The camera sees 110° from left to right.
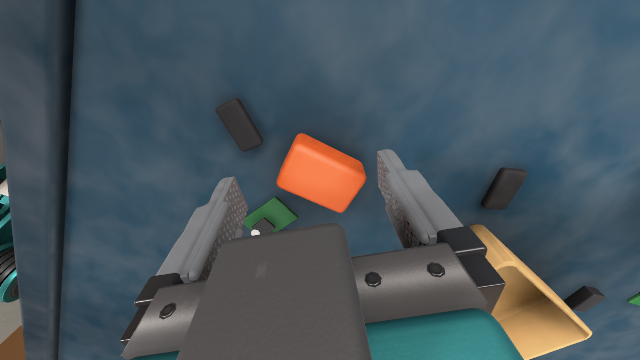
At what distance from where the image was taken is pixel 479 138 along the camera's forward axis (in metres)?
0.181

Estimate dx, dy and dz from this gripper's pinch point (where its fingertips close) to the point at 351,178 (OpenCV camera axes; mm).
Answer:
(31, -2, 8)

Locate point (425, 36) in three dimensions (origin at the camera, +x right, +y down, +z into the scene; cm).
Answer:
(6.8, -9.3, 14.7)

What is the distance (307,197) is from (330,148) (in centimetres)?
4.2

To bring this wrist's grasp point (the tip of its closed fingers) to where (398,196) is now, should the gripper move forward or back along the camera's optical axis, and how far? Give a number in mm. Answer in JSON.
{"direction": "back", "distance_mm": 49}

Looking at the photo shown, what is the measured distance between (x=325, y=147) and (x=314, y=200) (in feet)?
0.136

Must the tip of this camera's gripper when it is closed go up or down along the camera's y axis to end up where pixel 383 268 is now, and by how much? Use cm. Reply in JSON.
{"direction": "down", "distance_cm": 2.6}

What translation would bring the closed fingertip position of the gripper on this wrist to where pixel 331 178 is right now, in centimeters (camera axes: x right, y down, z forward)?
(1.6, -0.2, 0.8)

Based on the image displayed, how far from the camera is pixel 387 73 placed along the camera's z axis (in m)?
0.158

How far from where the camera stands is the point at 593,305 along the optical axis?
0.266 meters

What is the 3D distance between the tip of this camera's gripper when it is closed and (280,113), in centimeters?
5.7

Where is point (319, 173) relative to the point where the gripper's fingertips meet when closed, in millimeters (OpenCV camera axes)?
(7, -5, 6)

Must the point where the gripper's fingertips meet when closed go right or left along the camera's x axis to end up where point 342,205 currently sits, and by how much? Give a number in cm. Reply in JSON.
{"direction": "right", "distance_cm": 2.5}

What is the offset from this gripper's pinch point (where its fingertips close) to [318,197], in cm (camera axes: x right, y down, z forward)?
(0.7, 1.3, 1.6)

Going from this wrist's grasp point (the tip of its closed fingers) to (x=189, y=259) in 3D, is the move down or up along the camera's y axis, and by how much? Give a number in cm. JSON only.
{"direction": "down", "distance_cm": 3.3}

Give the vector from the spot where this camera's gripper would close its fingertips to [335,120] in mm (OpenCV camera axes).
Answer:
(20, -46, 17)

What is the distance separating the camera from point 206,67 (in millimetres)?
158

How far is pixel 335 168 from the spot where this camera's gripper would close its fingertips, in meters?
0.021

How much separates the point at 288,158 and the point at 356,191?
56 millimetres

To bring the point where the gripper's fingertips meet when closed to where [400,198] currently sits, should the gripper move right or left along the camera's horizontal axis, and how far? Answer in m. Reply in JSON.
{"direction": "right", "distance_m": 0.046}
